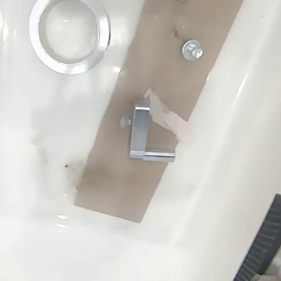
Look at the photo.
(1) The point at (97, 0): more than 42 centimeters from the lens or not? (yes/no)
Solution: no
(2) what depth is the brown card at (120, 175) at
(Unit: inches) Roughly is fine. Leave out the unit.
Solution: 10
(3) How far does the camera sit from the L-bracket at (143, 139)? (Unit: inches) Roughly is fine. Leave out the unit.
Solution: 8
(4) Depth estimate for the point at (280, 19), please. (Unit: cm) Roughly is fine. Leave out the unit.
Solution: 22
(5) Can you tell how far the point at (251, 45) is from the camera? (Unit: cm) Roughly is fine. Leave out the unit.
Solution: 22
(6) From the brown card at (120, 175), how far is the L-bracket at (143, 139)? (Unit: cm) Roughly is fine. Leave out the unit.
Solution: 4
